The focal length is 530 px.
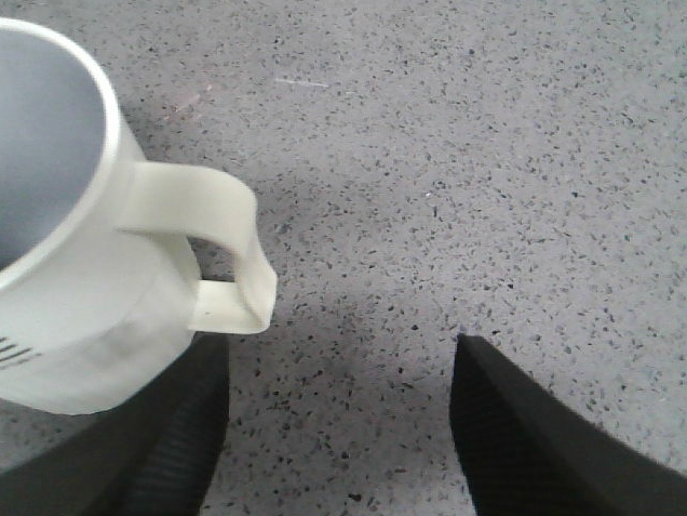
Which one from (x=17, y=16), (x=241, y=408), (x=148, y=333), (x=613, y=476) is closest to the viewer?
(x=613, y=476)

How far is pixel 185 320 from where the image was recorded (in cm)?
17.8

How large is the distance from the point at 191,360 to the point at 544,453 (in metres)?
0.061

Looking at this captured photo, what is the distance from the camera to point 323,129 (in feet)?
0.778

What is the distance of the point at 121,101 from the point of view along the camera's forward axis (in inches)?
9.63

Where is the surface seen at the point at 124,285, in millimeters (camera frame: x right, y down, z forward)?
(-54, 7, 132)

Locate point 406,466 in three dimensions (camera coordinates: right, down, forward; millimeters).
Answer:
(21, 68, 176)

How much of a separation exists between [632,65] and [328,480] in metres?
0.230

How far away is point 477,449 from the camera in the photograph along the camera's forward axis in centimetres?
9.4

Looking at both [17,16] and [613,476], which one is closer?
[613,476]

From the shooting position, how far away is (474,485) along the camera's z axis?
0.097 metres

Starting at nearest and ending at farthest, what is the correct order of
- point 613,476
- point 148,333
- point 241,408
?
point 613,476, point 148,333, point 241,408

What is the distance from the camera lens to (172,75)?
0.252m

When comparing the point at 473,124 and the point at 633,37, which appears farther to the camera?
the point at 633,37

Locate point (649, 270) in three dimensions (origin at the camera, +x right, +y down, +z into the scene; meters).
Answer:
(0.118, 0.005, 0.207)

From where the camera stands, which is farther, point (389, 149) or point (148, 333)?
point (389, 149)

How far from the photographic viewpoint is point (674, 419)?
183 millimetres

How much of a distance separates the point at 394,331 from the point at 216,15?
0.186 m

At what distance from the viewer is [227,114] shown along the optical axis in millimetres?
241

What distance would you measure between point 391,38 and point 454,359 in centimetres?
20.2

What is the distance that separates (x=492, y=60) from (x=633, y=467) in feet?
0.737

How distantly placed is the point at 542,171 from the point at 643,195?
0.134 ft

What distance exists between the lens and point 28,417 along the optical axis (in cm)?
18.4
